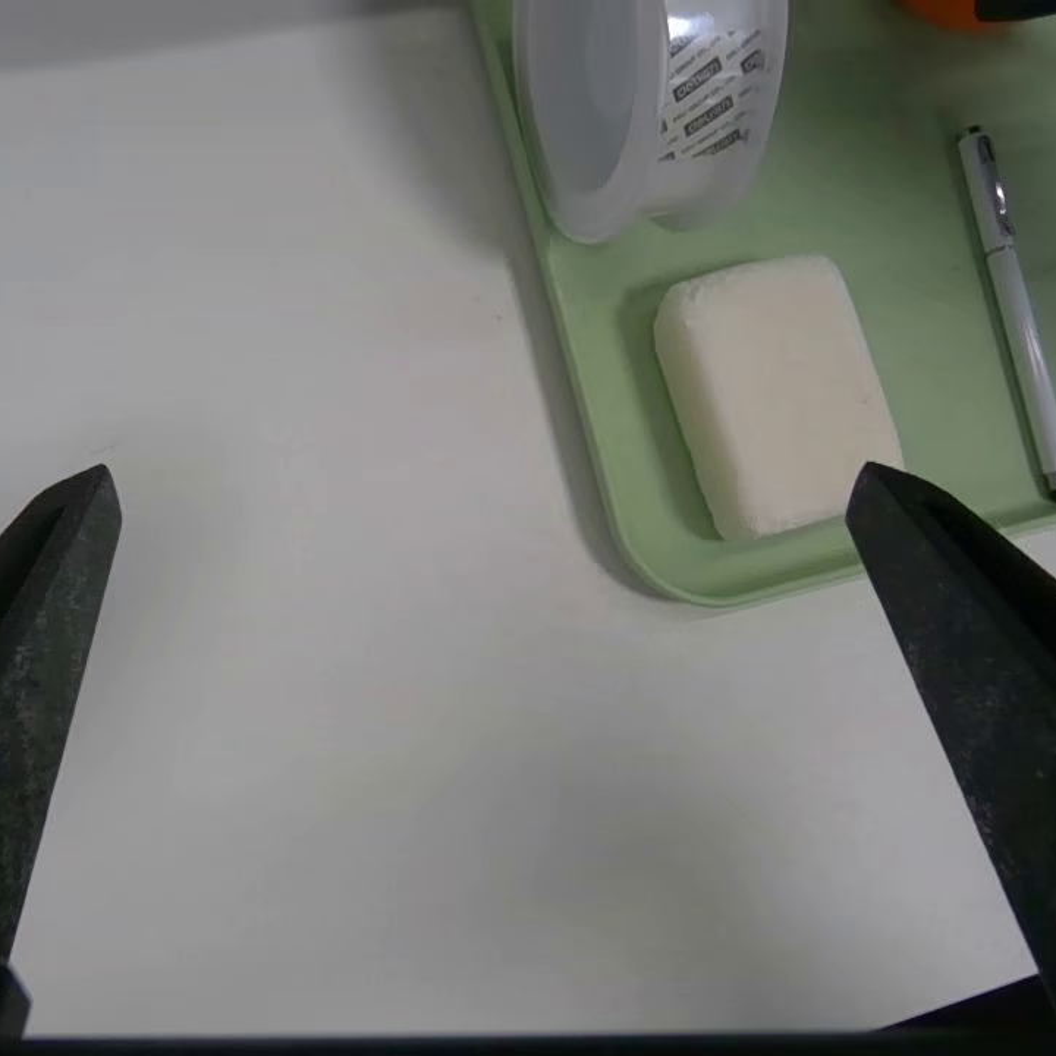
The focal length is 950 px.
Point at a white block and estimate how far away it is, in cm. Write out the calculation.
Location: (778, 387)
Endpoints: (733, 265), (819, 523)
Size in the image = √((819 - 733)² + (523 - 265)²) = 272 px
Physical size ≈ 8.5 cm
Distance from the camera = focal length × physical size / size in the image = 950 × 8.5 / 272 = 29.7 cm
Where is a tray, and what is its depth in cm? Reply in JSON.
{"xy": [641, 470], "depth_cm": 31.3}
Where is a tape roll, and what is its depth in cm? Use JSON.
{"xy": [651, 101], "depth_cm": 23.8}
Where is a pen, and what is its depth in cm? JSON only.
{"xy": [1017, 310], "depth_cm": 33.3}
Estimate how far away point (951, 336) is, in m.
0.34
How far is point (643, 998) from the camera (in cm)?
29.3
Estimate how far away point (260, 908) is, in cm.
28.2
